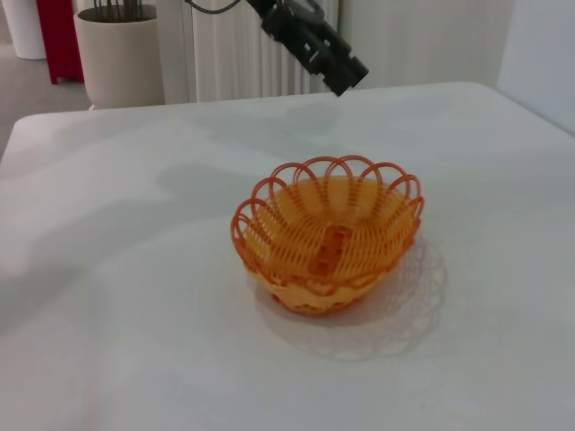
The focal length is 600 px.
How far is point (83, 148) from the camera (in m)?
0.618
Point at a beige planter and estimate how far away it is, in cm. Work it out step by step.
Position in the image: (121, 48)
Endpoints: (81, 60), (158, 53)
Size in the image = sqrt((158 - 81)**2 + (60 - 53)**2) = 77 px
Real size ~ 28.0 cm
Depth = focal length * real size / size in the image = 600 * 28.0 / 77 = 218.2 cm
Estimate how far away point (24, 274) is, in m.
0.429
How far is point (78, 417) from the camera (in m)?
0.320
